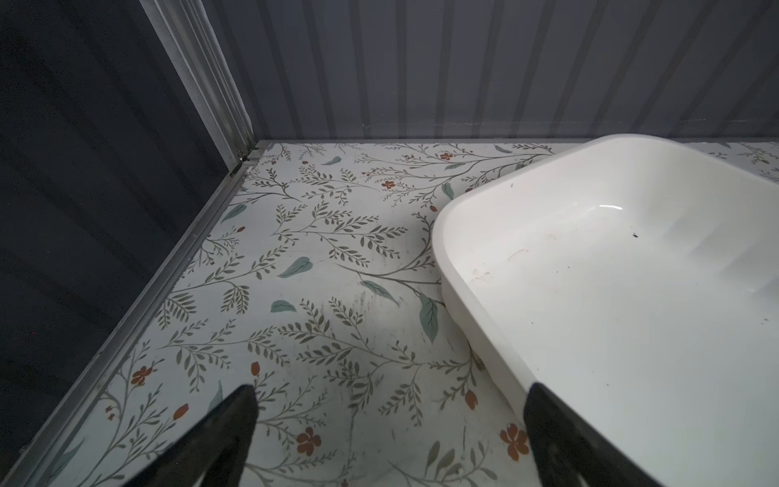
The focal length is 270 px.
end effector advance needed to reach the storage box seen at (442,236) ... 0.10 m
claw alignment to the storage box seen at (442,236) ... right by 0.03 m; up by 0.01 m
